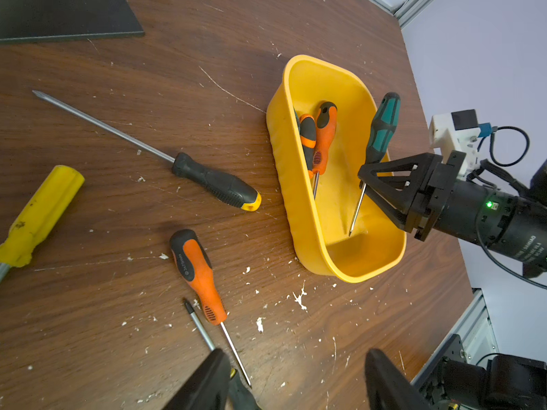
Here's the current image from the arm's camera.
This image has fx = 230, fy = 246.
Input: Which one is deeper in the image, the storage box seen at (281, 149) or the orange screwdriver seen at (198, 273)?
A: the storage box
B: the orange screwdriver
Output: A
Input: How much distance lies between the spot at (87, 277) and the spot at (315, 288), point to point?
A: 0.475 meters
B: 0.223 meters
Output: B
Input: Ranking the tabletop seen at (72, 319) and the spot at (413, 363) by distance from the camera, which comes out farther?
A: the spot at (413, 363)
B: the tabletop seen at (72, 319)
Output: A
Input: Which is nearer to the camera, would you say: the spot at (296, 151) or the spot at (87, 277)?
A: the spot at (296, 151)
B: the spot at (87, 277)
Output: B
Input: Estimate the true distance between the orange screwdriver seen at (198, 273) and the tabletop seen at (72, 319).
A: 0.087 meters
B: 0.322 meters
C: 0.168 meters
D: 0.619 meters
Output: A
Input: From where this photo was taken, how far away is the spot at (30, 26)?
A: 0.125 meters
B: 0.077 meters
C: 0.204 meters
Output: C
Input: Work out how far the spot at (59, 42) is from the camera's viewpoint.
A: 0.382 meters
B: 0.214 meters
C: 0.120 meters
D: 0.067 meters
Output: B
